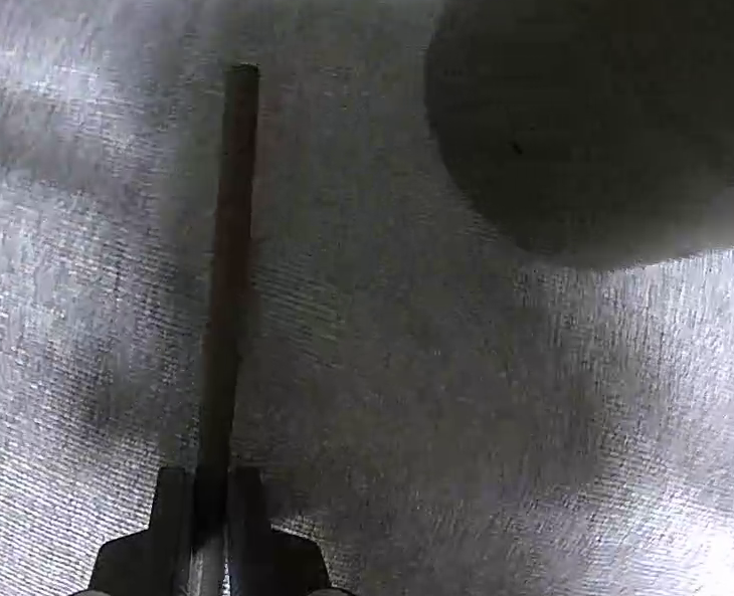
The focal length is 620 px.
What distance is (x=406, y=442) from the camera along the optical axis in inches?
5.00

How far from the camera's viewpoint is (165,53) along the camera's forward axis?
124mm

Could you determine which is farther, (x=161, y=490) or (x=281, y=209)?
(x=281, y=209)

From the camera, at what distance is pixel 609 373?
0.440 ft

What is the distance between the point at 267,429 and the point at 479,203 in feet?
0.212

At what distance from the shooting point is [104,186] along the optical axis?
0.120m

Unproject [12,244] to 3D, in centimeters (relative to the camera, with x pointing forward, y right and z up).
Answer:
(11.7, -7.5, 1.2)

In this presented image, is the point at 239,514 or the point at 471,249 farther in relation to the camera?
the point at 471,249

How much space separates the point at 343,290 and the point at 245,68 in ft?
0.172

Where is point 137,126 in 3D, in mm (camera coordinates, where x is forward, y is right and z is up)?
(122, -48, 38)

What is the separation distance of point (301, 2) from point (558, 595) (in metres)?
0.148

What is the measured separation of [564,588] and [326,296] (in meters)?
0.088

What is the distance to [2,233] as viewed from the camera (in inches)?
4.59

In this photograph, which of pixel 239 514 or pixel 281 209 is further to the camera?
pixel 281 209

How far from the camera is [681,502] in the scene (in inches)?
5.32

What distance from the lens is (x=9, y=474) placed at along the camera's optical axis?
0.114m

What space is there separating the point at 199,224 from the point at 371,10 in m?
0.064

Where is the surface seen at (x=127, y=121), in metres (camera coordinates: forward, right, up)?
(0.122, -0.050, 0.039)

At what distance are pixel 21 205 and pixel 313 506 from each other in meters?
0.090

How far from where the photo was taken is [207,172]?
0.124 metres

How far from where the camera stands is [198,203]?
0.406ft
